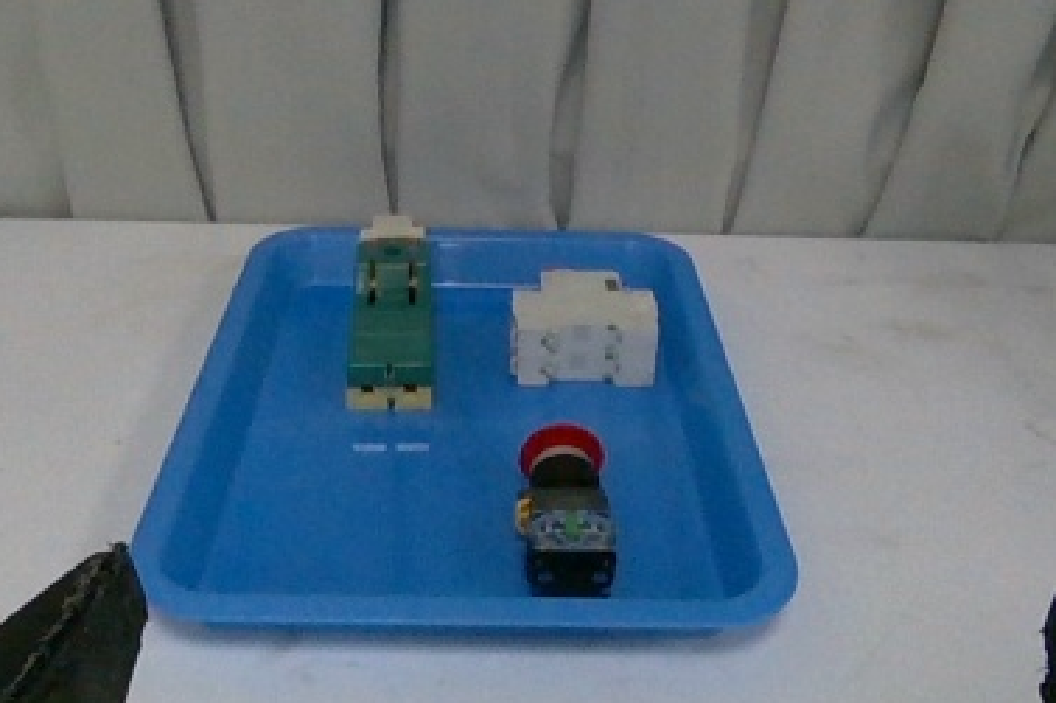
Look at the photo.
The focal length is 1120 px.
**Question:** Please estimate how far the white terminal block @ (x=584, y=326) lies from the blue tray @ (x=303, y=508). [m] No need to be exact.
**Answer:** 0.17 metres

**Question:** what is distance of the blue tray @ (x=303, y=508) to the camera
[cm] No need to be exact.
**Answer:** 51 centimetres

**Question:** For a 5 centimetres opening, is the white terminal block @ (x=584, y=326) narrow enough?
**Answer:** no

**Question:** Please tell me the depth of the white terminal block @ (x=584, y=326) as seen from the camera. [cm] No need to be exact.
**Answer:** 58 centimetres

